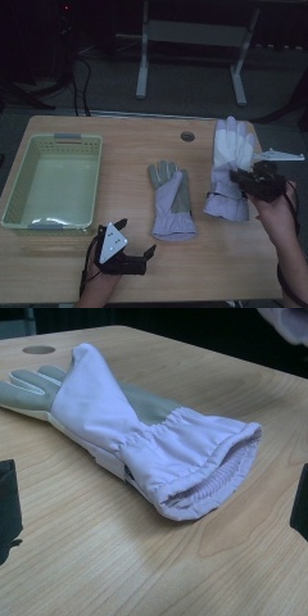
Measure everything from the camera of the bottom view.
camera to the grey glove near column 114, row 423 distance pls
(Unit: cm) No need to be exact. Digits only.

19

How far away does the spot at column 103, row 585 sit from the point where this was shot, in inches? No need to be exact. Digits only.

5

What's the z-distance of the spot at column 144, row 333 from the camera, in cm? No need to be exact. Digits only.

58

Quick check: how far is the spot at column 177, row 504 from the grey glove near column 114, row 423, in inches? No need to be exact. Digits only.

3

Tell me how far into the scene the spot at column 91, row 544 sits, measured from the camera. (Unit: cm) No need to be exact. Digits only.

15

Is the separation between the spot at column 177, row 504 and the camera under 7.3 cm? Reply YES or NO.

NO

